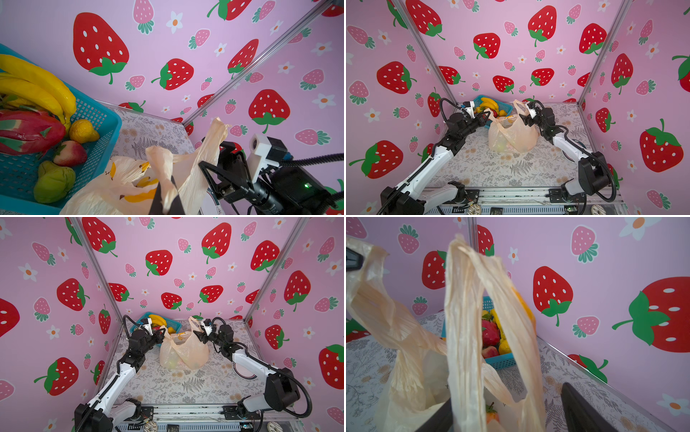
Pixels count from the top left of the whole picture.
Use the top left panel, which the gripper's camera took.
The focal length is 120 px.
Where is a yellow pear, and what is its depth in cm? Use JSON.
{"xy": [82, 131], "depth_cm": 33.7}
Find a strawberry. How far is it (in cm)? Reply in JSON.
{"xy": [71, 153], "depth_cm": 29.9}
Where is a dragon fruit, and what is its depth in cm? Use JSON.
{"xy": [27, 130], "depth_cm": 23.7}
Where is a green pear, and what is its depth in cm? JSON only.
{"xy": [53, 183], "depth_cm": 24.0}
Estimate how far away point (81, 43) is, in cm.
37.4
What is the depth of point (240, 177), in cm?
23.1
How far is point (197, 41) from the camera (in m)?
0.510
